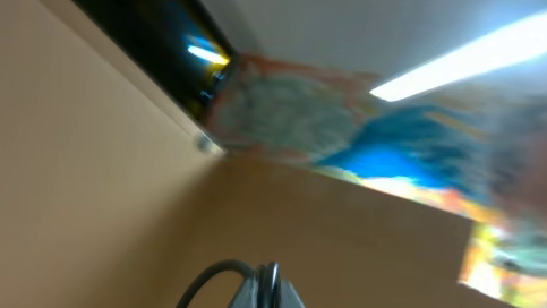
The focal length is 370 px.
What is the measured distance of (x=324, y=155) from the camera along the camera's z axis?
3022 millimetres

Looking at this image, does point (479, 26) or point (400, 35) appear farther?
point (400, 35)

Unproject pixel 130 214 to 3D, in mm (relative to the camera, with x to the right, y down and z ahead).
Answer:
(-313, 133, 797)

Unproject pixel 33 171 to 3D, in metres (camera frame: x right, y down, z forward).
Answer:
(-0.387, 0.028, 0.583)

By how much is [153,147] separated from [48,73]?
11.27 inches

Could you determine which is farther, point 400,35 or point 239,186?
point 400,35

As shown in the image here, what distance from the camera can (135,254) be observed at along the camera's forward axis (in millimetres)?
830

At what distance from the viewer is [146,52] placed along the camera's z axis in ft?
9.995

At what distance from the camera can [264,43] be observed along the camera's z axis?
3547mm

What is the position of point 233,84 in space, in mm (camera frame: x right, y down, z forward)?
(-403, -702, 3743)

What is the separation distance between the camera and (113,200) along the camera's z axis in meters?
0.747

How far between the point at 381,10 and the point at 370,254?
2.244 metres

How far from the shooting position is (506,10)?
2.214 m

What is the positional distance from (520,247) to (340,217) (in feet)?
5.762

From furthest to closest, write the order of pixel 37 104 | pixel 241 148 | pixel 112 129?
pixel 241 148 → pixel 112 129 → pixel 37 104

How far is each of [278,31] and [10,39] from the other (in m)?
2.973

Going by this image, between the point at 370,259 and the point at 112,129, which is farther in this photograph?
the point at 370,259

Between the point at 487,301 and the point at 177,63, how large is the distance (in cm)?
314.4

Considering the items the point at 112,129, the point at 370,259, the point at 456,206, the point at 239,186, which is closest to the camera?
the point at 112,129

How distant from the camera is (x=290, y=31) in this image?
3232 mm

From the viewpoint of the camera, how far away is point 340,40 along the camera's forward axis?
3.058m

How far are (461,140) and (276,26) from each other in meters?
1.794

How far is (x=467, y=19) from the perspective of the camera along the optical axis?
2.386 m
